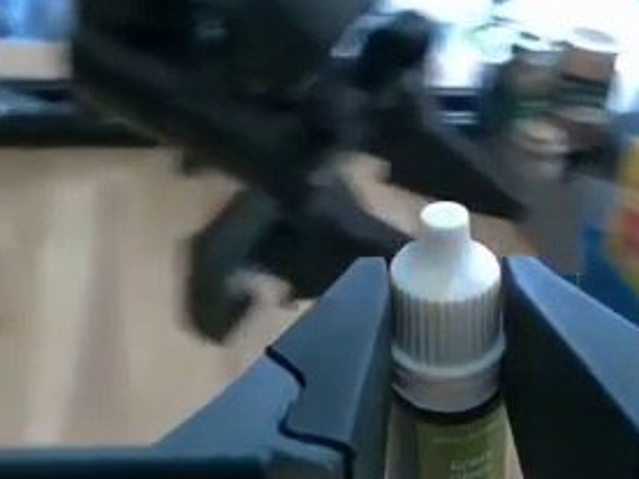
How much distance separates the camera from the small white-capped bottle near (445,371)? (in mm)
96 millimeters
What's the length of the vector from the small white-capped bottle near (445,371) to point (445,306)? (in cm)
1.0 centimeters
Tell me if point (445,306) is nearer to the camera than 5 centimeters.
No
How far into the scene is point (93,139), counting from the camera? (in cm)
56.3 centimeters
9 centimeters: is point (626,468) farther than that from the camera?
No
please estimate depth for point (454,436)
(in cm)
10.2 centimeters
